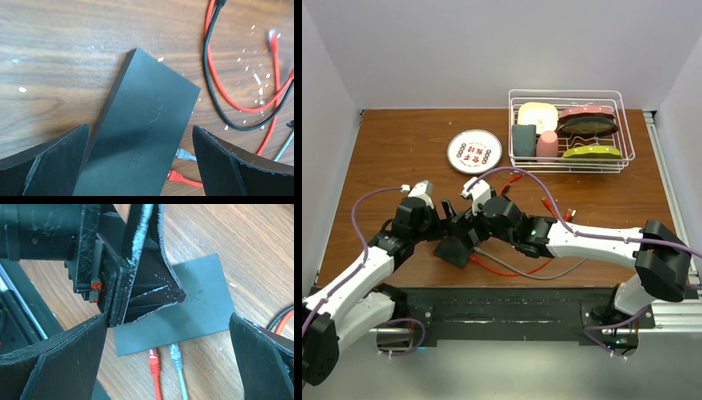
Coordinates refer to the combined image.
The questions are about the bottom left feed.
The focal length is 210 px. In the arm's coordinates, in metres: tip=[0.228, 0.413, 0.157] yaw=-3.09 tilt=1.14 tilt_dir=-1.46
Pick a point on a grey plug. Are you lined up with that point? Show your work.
Grey plug: pixel (175, 354)
Going straight down, the gripper lands at: (180, 332)
Gap right in the image: about -0.007 m
Gap up in the image: about -0.027 m
Image right, in the arm's axes = (cos(yaw), sin(yaw)) = (cos(-3.09), sin(-3.09)) = (-0.999, -0.052)
Image up, in the arm's axes = (-sin(yaw), cos(yaw)) = (0.052, -0.999)
Move = gap right * image right + gap up * image up = -0.007 * (-0.999, -0.052) + (-0.027) * (0.052, -0.999) = (0.006, 0.027) m
Goal = tip + move = (0.228, 0.413) + (0.006, 0.027) = (0.234, 0.440) m
Length of the move = sqrt(0.006^2 + 0.027^2) = 0.028 m
Lined up (within 0.02 m)? 0.028 >= 0.02, so no
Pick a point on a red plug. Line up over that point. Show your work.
Red plug: pixel (153, 358)
Going straight down, the gripper lands at: (180, 332)
Gap right in the image: about -0.036 m
Gap up in the image: about -0.032 m
Image right, in the arm's axes = (cos(yaw), sin(yaw)) = (cos(-3.09), sin(-3.09)) = (-0.999, -0.052)
Image up, in the arm's axes = (-sin(yaw), cos(yaw)) = (0.052, -0.999)
Move = gap right * image right + gap up * image up = -0.036 * (-0.999, -0.052) + (-0.032) * (0.052, -0.999) = (0.034, 0.034) m
Goal = tip + move = (0.228, 0.413) + (0.034, 0.034) = (0.262, 0.447) m
Length of the move = sqrt(0.034^2 + 0.034^2) = 0.048 m
Lined up already (within 0.02 m)? 0.048 >= 0.02, so no
